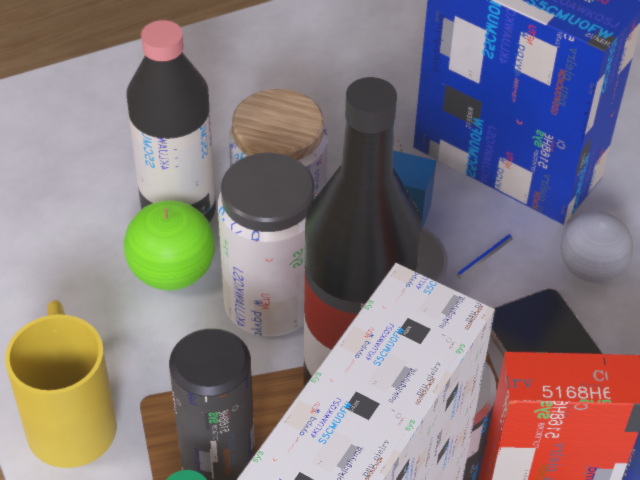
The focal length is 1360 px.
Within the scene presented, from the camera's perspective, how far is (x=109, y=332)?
1.05m

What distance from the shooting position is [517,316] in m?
1.06

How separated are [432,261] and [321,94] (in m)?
0.22

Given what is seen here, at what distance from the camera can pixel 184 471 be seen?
852 mm

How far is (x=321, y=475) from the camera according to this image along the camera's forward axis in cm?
63.4

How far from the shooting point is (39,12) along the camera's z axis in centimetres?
237.6

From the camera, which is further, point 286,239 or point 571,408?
point 286,239

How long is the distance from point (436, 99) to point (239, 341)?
338mm

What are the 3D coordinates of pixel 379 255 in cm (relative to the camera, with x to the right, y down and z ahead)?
(3.8, 1.0, 85.6)

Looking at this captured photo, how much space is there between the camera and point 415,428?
0.65 metres

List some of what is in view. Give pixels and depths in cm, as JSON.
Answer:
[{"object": "mug", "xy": [68, 412], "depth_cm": 92.4}, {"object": "bottle", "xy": [356, 223], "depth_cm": 84.6}]

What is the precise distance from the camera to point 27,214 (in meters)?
1.13

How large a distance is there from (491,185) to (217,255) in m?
0.24

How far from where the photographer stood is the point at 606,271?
105.9 cm

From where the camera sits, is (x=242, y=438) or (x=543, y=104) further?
(x=543, y=104)

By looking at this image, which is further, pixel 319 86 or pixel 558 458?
pixel 319 86

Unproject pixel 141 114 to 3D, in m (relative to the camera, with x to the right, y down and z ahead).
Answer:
(-0.134, -0.094, 1.019)

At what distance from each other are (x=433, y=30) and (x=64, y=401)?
413 mm
